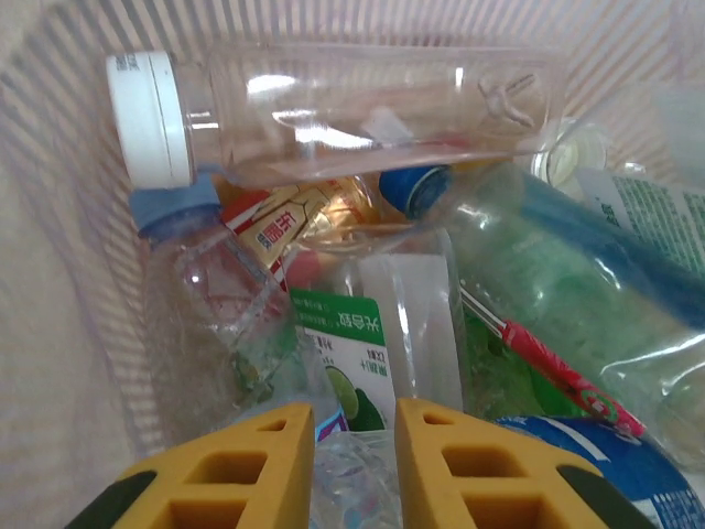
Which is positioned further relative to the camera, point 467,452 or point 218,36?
point 218,36

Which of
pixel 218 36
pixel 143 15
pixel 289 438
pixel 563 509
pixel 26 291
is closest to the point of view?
pixel 563 509

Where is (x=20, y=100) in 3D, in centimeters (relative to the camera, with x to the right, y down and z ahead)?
(-8.2, -4.0, 10.7)

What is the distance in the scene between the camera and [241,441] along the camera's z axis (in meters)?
0.072

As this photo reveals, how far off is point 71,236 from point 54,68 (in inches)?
1.86

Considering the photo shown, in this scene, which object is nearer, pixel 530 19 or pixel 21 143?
pixel 21 143

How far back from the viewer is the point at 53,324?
0.349 feet

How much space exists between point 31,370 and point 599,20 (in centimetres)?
23.0

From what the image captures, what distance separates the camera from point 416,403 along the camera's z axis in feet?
0.285

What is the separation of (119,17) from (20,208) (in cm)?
7.8

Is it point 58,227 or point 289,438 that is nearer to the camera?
point 289,438

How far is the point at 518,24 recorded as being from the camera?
0.662ft

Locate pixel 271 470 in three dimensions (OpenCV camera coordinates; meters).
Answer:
(-0.011, 0.031, 0.064)

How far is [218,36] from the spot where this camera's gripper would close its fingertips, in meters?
0.161

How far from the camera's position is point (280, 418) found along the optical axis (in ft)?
0.269

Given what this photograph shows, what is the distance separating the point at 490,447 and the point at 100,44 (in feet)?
0.524

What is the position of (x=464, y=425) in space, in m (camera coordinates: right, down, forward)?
(0.021, 0.029, 0.076)

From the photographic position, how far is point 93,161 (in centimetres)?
14.1

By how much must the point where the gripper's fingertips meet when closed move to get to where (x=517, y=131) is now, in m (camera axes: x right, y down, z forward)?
(0.076, -0.093, 0.100)

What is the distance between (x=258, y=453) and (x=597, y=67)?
0.211 m

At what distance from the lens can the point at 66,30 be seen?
0.402 ft

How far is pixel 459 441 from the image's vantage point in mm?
71

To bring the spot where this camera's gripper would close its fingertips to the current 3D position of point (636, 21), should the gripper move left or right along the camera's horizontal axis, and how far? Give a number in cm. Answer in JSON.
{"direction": "right", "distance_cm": 11.2}

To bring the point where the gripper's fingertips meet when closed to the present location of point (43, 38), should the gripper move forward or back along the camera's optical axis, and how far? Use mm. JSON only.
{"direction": "forward", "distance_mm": 21}

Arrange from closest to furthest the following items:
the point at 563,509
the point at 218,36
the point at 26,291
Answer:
the point at 563,509 → the point at 26,291 → the point at 218,36

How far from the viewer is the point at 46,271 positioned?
11.1 centimetres
